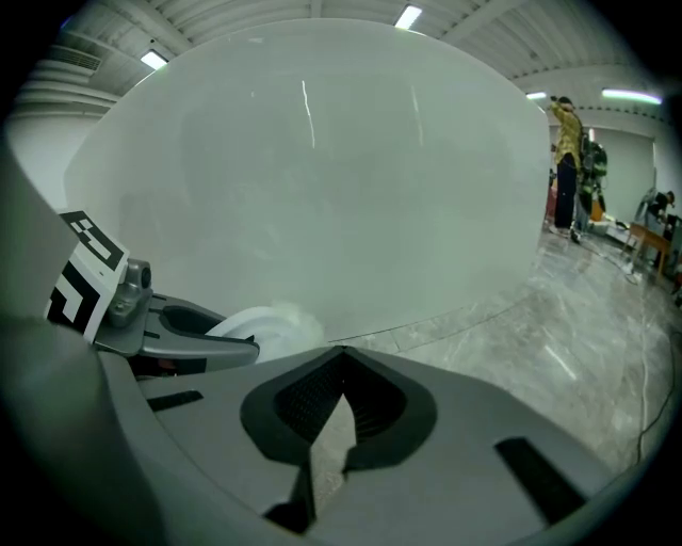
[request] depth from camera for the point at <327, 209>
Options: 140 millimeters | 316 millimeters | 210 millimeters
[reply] 210 millimeters
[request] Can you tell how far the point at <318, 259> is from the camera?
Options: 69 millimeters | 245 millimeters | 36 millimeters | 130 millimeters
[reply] 245 millimeters
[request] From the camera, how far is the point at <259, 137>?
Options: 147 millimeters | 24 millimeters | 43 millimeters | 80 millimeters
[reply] 147 millimeters
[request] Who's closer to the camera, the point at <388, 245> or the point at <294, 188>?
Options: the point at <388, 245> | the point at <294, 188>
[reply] the point at <294, 188>
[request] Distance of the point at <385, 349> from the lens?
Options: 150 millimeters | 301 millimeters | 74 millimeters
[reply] 301 millimeters
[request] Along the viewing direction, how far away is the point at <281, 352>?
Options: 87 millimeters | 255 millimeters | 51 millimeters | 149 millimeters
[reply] 149 millimeters
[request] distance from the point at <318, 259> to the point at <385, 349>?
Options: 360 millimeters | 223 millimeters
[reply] 223 millimeters
